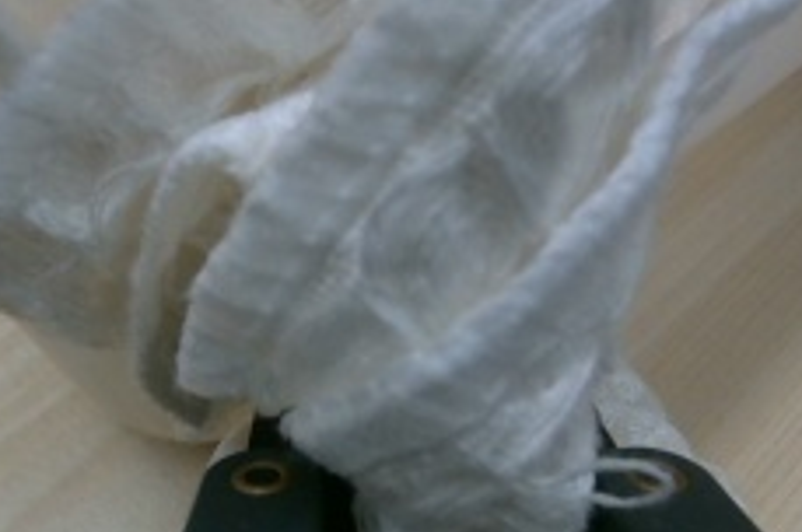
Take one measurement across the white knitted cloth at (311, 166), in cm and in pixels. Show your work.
Actual size: about 6.4 cm
Edge pixels: (37, 55), (631, 296)
Size in the image = sqrt((631 - 37)^2 + (296 - 55)^2) = 641 px
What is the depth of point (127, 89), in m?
0.080
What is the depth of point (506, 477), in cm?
6.9
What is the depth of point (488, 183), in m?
0.064
